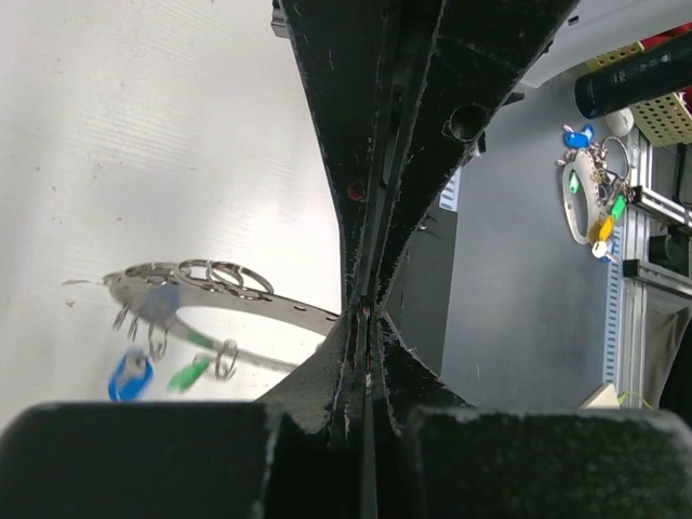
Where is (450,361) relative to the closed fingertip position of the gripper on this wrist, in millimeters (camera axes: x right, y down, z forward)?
(113, 98, 385)

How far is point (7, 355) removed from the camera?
335 millimetres

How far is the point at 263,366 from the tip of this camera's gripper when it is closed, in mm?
297

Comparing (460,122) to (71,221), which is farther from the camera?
(71,221)

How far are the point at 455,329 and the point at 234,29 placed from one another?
385mm

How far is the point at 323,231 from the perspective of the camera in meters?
0.463

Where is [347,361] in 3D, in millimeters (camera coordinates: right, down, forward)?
(0, 21, 98)

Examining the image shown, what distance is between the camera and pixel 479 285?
1.853 ft

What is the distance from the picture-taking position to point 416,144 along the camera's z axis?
0.350ft

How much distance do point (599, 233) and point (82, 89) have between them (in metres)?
0.674

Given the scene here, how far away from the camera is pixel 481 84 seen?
92 millimetres

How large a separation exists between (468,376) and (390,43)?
51.1cm

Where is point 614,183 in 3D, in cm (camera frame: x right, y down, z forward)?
(43.0, -12.2, 72.3)

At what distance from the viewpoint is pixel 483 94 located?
3.69 inches

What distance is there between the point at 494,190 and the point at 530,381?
0.832 feet

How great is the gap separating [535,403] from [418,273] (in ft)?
0.852

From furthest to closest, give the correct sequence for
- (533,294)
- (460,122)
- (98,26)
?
(533,294), (98,26), (460,122)

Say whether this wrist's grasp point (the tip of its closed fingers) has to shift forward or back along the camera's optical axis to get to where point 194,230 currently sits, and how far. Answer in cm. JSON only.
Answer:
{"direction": "forward", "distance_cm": 25.3}

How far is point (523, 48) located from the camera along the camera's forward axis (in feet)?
0.271

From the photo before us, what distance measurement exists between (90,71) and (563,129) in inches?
23.69

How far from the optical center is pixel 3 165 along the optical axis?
13.45 inches

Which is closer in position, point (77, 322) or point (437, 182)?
point (437, 182)

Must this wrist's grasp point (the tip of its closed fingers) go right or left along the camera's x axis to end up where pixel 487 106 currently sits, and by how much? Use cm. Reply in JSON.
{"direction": "right", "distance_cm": 2.2}

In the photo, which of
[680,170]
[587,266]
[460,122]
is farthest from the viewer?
[680,170]

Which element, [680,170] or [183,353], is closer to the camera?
[183,353]

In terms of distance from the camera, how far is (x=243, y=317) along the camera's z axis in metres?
0.418

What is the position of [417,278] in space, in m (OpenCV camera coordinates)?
(0.080, 0.021, 0.517)
